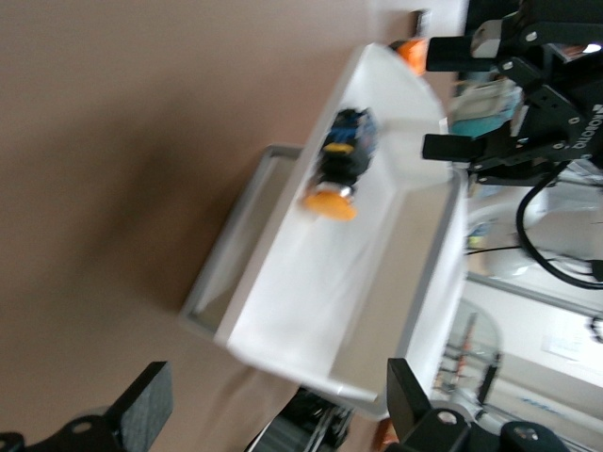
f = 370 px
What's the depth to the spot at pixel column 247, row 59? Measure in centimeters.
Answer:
Around 47.5 centimeters.
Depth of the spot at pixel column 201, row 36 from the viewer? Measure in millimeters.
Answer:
Around 407 millimeters.
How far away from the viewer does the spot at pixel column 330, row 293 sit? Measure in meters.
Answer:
0.387 meters or so.
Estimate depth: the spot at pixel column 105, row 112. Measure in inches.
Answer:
Estimated at 13.4 inches.
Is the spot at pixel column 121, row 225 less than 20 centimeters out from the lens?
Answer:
no
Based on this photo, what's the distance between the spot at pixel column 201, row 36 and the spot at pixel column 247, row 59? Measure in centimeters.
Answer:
~8.0 centimeters
